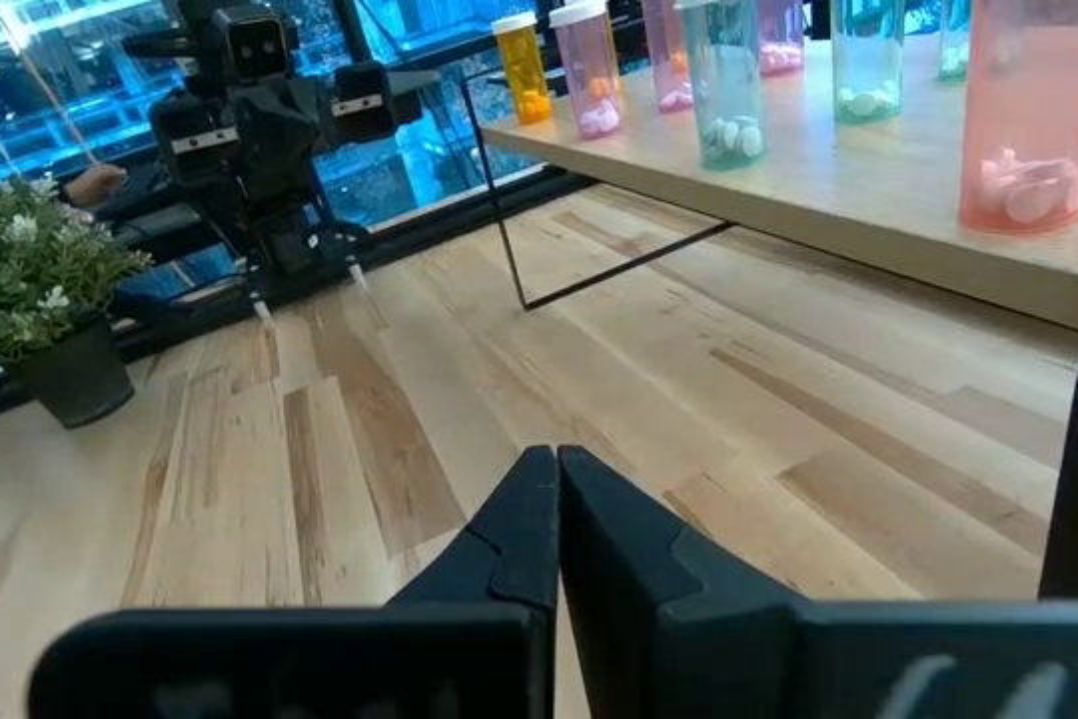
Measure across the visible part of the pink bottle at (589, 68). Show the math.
Physical size: about 2.4 cm
Endpoints: (565, 75), (614, 63)
Size in pixels = sqrt((614 - 565)^2 + (75 - 63)^2) = 50 px
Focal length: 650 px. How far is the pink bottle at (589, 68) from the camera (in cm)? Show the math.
Depth = focal length * physical size / size in pixels = 650 * 2.4 / 50 = 31.2 cm
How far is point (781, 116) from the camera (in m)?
0.269
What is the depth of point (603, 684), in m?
0.077
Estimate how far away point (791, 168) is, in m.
0.212
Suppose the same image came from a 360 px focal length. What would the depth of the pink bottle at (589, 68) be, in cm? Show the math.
Depth = focal length * physical size / size in pixels = 360 * 2.4 / 50 = 17.3 cm
